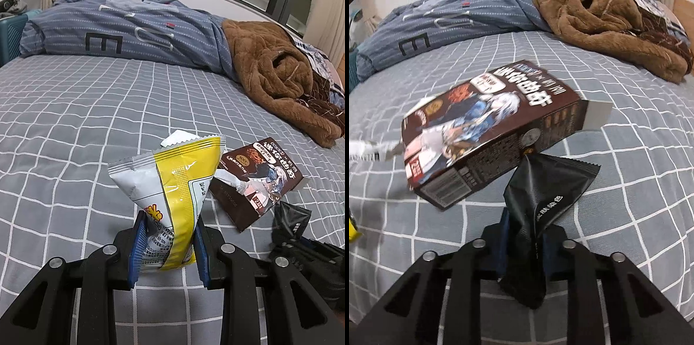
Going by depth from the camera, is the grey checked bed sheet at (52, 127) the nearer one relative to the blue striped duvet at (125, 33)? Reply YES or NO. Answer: YES
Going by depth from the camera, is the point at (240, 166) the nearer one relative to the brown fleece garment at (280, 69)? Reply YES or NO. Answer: YES
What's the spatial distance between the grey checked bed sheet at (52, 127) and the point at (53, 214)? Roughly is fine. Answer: Roughly 16 centimeters.
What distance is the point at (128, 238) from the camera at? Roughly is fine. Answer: The depth is 8 centimeters.
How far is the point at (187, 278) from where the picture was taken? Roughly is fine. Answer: It's 16 centimeters away.
